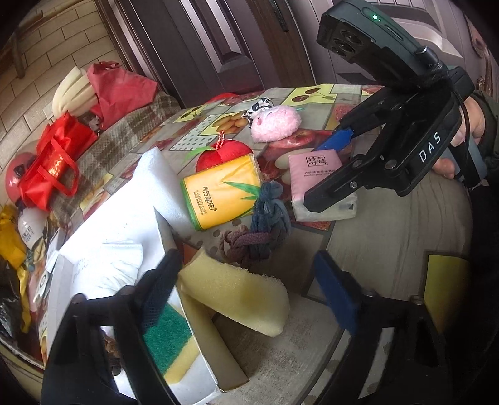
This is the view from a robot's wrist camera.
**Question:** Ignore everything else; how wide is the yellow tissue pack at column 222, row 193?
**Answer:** 4.9 centimeters

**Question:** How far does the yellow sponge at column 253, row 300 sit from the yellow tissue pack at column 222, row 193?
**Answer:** 10.1 centimeters

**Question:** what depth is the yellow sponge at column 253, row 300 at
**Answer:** 8.2 centimeters

